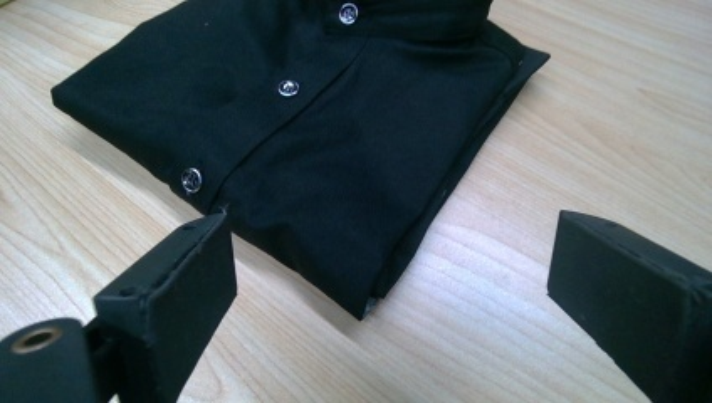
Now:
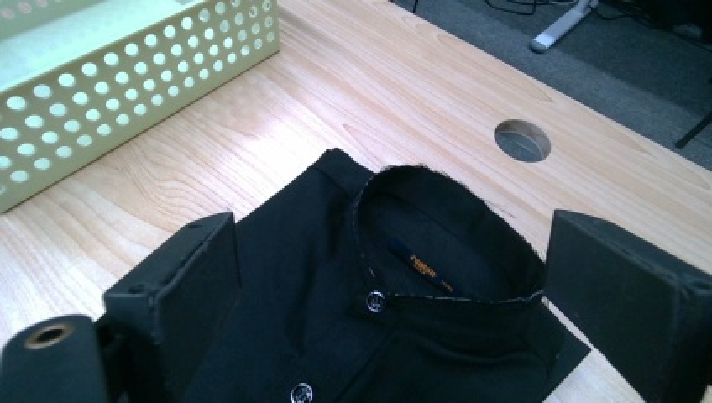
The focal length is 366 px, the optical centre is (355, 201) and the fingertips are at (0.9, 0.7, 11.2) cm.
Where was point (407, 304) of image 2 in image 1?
[378, 7]
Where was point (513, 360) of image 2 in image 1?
[482, 55]
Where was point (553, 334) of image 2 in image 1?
[514, 46]
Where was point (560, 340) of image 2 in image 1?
[521, 51]
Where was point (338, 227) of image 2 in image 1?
out of view
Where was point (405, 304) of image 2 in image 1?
[376, 7]
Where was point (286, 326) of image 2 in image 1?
[267, 50]
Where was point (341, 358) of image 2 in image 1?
[323, 64]
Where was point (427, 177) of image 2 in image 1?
out of view
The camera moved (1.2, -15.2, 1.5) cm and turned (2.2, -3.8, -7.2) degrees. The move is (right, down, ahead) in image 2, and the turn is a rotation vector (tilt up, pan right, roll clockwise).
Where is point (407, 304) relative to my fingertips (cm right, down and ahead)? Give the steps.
In image 1: (378, 7)
Lens distortion: small
Without the rotation = (378, 7) rotated by (-2.2, 3.8, 7.2) degrees = (425, 29)
Disparity in y = 29 - 304 = -275 px
Pixels from centre = 29 - 201 = -172 px
Depth = (focal length * move down - pixels from centre * move ahead) / disparity = (366 * (-15.2) - (-172) * 1.5) / (-275) = (-5563.2 - (-258)) / (-275) = -5305.2 / (-275) = 19.3 cm
Right of the camera = (x - centre x) * depth / focal length = (407 - 355) * 19.3 / 366 = 2.7 cm
Down from the camera = (y - centre y) * depth / focal length = (304 - 201) * 19.3 / 366 = 5.4 cm
Offset = (right, down, depth) - fingertips = (2.7, 5.4, 19.3) - (0.9, 0.7, 11.2) = (1.8, 4.7, 8.1) cm
Would the fingertips close on that exact spot? no
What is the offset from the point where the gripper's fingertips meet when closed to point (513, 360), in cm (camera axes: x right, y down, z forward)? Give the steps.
In image 1: (482, 55)
Lens distortion: small
Without the rotation = (482, 55) rotated by (-2.2, 3.8, 7.2) degrees = (525, 86)
Disparity in y = 86 - 360 = -274 px
Pixels from centre = 86 - 201 = -115 px
Depth = (focal length * move down - pixels from centre * move ahead) / disparity = (366 * (-15.2) - (-115) * 1.5) / (-274) = (-5563.2 - (-172.5)) / (-274) = -5390.7 / (-274) = 19.7 cm
Right of the camera = (x - centre x) * depth / focal length = (513 - 355) * 19.7 / 366 = 8.5 cm
Down from the camera = (y - centre y) * depth / focal length = (360 - 201) * 19.7 / 366 = 8.6 cm
Offset = (right, down, depth) - fingertips = (8.5, 8.6, 19.7) - (0.9, 0.7, 11.2) = (7.6, 7.9, 8.5) cm
Would the fingertips close on that exact spot? no
